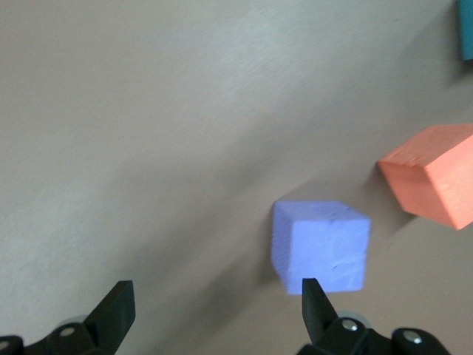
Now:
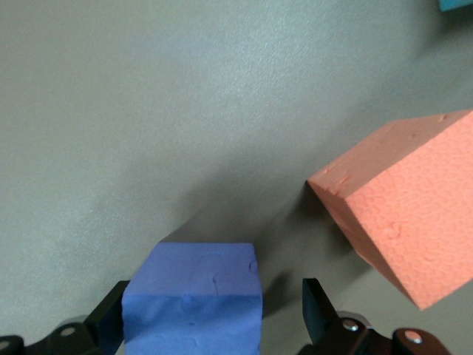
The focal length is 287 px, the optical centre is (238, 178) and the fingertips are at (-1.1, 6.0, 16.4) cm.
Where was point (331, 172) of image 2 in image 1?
[399, 155]
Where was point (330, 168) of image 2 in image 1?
[396, 153]
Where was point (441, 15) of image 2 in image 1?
[462, 62]
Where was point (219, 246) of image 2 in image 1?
[318, 202]
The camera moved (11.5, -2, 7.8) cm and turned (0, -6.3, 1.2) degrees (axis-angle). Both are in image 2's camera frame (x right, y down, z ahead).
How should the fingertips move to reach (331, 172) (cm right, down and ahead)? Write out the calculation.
Same point in image 1: (399, 155)
Lens distortion: small
Corrected for the turn = (399, 155) rotated by (0, 6.3, -1.2) degrees = (443, 149)
Parallax in x = 443 − 331 = 112 px
Pixels from centre = 443 − 238 = 205 px
Depth = (focal length × move right − pixels from centre × move ahead) ÷ parallax = (287 × 11.5 − 205 × 7.8) ÷ 112 = (3300.5 − 1599) ÷ 112 = 1701.5 ÷ 112 = 15.2 cm
Right of the camera = (x − centre x) × depth ÷ focal length = (331 − 238) × 15.2 ÷ 287 = 4.9 cm
Down from the camera = (y − centre y) × depth ÷ focal length = (172 − 178) × 15.2 ÷ 287 = -0.3 cm
From the fingertips = (right, down, depth) − fingertips = (4.9, -0.3, 15.2) − (-1.1, 6.0, 16.4) = (6.0, -6.3, -1.2) cm
Would the fingertips close on that exact spot? no
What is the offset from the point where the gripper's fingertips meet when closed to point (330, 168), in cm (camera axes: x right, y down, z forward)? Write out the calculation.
Same point in image 1: (396, 153)
Lens distortion: small
Corrected for the turn = (396, 153) rotated by (0, 6.3, -1.2) degrees = (439, 147)
Parallax in x = 439 − 330 = 109 px
Pixels from centre = 439 − 238 = 201 px
Depth = (focal length × move right − pixels from centre × move ahead) ÷ parallax = (287 × 11.5 − 201 × 7.8) ÷ 109 = (3300.5 − 1567.8) ÷ 109 = 1732.7 ÷ 109 = 15.9 cm
Right of the camera = (x − centre x) × depth ÷ focal length = (330 − 238) × 15.9 ÷ 287 = 5.1 cm
Down from the camera = (y − centre y) × depth ÷ focal length = (168 − 178) × 15.9 ÷ 287 = -0.6 cm
From the fingertips = (right, down, depth) − fingertips = (5.1, -0.6, 15.9) − (-1.1, 6.0, 16.4) = (6.2, -6.6, -0.5) cm
Would the fingertips close on that exact spot? no
